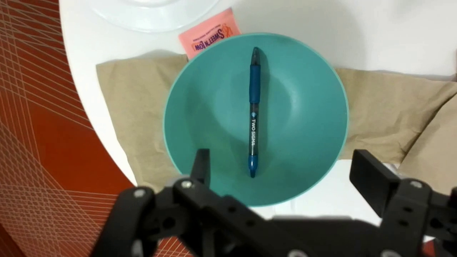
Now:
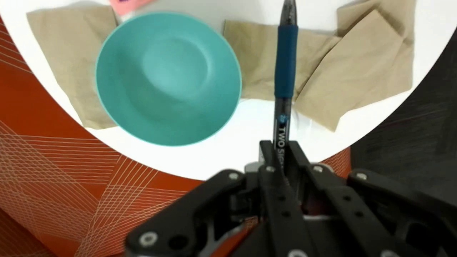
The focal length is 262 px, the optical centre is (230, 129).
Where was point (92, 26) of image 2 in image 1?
[163, 76]
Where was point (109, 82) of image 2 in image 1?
[178, 139]
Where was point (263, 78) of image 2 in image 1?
[359, 134]
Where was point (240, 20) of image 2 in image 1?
[333, 65]
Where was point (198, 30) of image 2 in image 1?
[284, 79]
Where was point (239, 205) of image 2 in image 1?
on the gripper
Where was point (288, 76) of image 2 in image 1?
moved
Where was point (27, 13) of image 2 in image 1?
[96, 65]
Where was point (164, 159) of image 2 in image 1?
hidden
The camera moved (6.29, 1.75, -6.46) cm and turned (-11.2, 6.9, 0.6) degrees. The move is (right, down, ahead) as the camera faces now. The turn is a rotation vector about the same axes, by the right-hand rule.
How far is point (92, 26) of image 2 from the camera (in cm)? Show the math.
Match in image 1: (163, 76)
Lens distortion: small
Corrected for the turn = (163, 76) rotated by (11.2, -6.9, -0.6) degrees = (122, 17)
Parallax in x = 122 − 92 = 30 px
Pixels from centre = 122 − 230 = -108 px
Depth = (focal length × move right − pixels from centre × move ahead) ÷ parallax = (262 × 6.29 − (-108) × (-6.46)) ÷ 30 = (1647.98 − 697.68) ÷ 30 = 950.3 ÷ 30 = 31.7 cm
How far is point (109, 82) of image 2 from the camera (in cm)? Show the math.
Match in image 1: (178, 139)
Lens distortion: small
Corrected for the turn = (178, 139) rotated by (11.2, -6.9, -0.6) degrees = (143, 88)
Parallax in x = 143 − 109 = 34 px
Pixels from centre = 143 − 230 = -87 px
Depth = (focal length × move right − pixels from centre × move ahead) ÷ parallax = (262 × 6.29 − (-87) × (-6.46)) ÷ 34 = (1647.98 − 562.02) ÷ 34 = 1085.96 ÷ 34 = 31.9 cm
